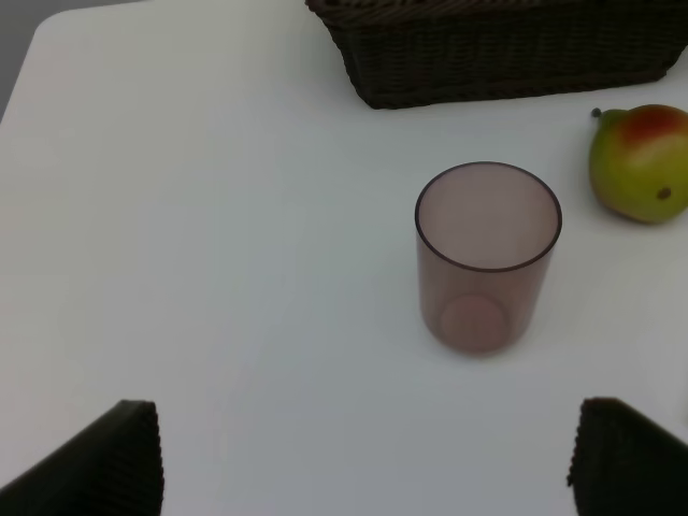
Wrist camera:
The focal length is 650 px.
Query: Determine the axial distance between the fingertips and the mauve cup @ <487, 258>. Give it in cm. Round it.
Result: 21
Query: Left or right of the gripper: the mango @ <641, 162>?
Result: right
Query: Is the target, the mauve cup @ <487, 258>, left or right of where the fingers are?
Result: right
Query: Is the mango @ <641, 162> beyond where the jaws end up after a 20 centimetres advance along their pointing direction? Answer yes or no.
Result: Yes
